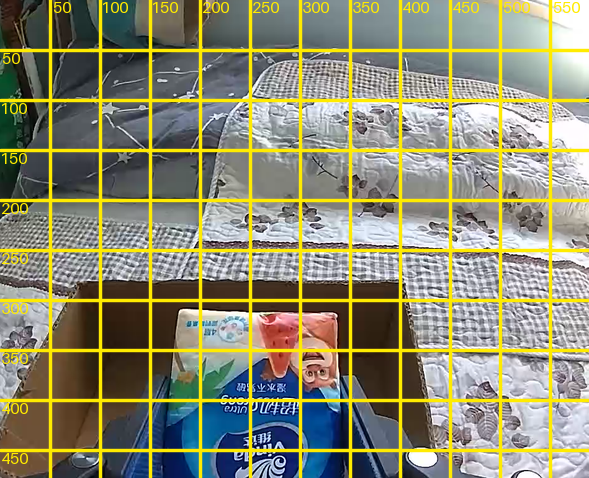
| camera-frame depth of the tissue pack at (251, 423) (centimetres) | 9.6 |
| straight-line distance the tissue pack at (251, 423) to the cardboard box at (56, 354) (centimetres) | 29.6 |
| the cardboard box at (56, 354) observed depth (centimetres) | 29.6 |
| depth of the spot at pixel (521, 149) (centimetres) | 63.9 |
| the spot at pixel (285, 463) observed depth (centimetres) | 8.9 |
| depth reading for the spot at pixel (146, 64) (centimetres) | 86.2 |
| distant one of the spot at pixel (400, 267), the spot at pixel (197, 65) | spot at pixel (197, 65) |
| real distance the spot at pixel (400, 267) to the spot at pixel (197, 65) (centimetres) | 71.2 |
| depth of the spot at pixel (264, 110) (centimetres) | 69.7 |
